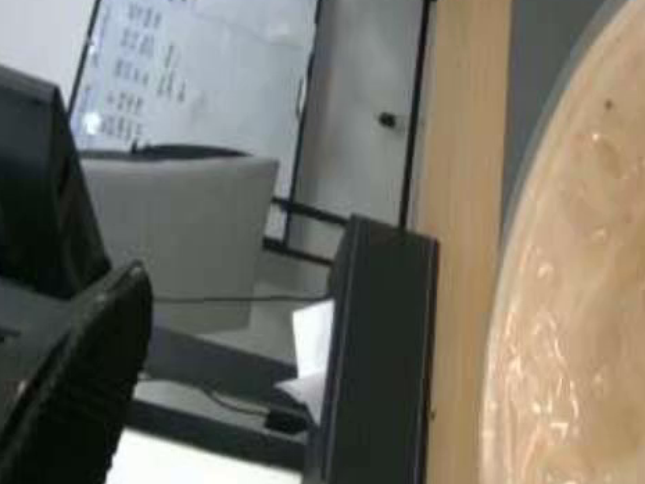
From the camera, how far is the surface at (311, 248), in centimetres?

307.1

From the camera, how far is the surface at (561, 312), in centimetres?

28.4

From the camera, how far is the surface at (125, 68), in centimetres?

311.1

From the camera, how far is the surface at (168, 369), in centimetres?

86.9

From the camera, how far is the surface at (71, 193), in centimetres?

82.8

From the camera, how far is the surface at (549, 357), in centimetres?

28.4

